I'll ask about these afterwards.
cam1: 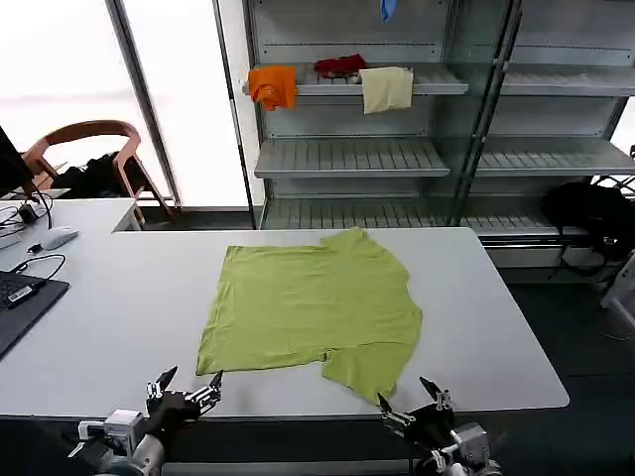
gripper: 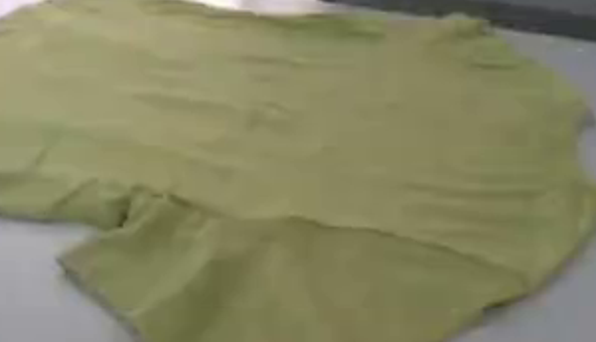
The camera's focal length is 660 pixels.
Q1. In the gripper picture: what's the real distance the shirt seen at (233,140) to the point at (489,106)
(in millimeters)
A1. 199 mm

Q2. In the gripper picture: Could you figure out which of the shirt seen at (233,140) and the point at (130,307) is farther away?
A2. The shirt seen at (233,140)

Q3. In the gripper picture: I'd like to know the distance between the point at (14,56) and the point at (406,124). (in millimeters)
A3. 320 mm

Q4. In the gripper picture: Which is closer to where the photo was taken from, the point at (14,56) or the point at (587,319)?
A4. The point at (587,319)

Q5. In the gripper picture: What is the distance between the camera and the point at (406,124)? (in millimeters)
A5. 462 mm

